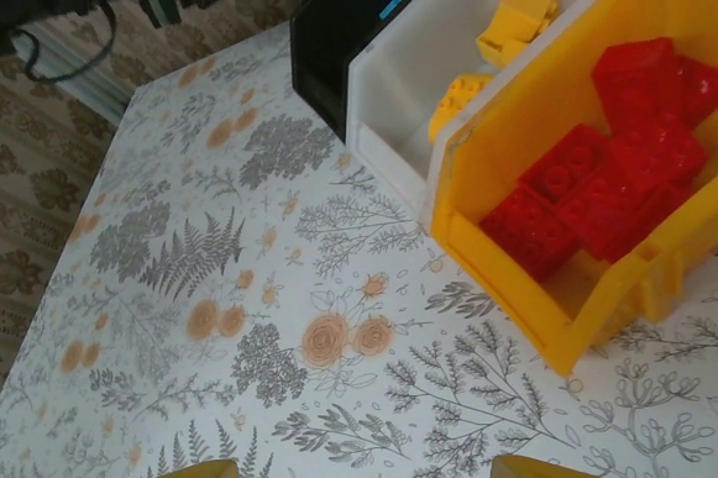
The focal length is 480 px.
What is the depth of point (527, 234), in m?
0.27
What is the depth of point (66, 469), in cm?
46.9
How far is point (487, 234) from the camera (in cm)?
28.4
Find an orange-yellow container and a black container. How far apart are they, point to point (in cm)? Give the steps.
Orange-yellow container: pixel (530, 124), depth: about 26.5 cm
Black container: pixel (329, 30), depth: about 42.1 cm
Gap across the image: about 18.4 cm
Depth gap = 42.1 - 26.5 = 15.6 cm
Distance = sqrt(gap across the image^2 + depth gap^2) = sqrt(18.4^2 + 15.6^2) = 24.1 cm
